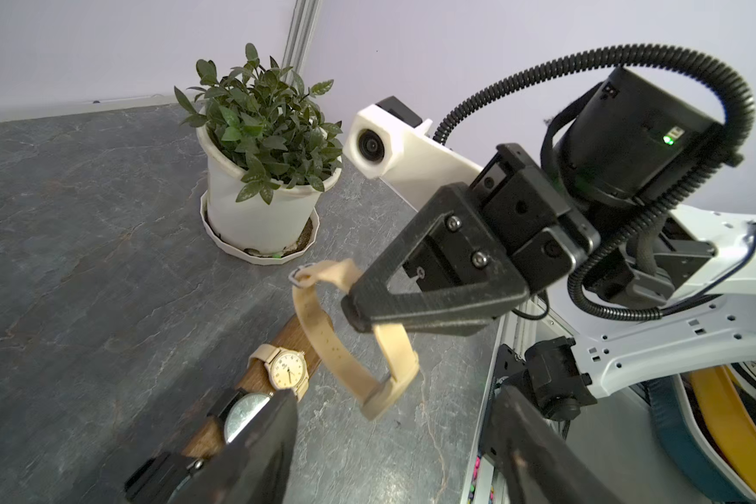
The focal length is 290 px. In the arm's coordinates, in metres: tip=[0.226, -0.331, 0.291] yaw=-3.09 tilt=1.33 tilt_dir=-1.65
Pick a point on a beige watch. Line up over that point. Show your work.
Beige watch: at (287, 367)
Spot straight below the gripper: below the image
Error right in the image ≈ -0.012 m
Error up in the image ≈ 0.084 m
Image right, in the arm's axes = (cos(yaw), sin(yaw)) = (cos(-3.09), sin(-3.09)) = (-0.999, -0.052)
Image up, in the arm's axes = (-sin(yaw), cos(yaw)) = (0.052, -0.999)
Move = error right × image right + error up × image up = -0.012 × (-0.999, -0.052) + 0.084 × (0.052, -0.999) = (0.016, -0.083) m
New position = tip + move = (0.226, -0.331) + (0.016, -0.083) = (0.242, -0.414) m
Distance to move = √(0.016² + (-0.083)²) = 0.085 m
Already lined up (within 0.02 m)? 0.085 ≥ 0.02, so no
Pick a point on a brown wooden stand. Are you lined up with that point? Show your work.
Brown wooden stand: at (206, 445)
Spot straight below the gripper: below the image
Error right in the image ≈ -0.053 m
Error up in the image ≈ 0.026 m
Image right, in the arm's axes = (cos(yaw), sin(yaw)) = (cos(-3.09), sin(-3.09)) = (-0.999, -0.052)
Image up, in the arm's axes = (-sin(yaw), cos(yaw)) = (0.052, -0.999)
Move = error right × image right + error up × image up = -0.053 × (-0.999, -0.052) + 0.026 × (0.052, -0.999) = (0.054, -0.023) m
New position = tip + move = (0.226, -0.331) + (0.054, -0.023) = (0.280, -0.354) m
Distance to move = √(0.054² + (-0.023)²) = 0.059 m
Lined up (within 0.02 m)? 0.059 ≥ 0.02, so no
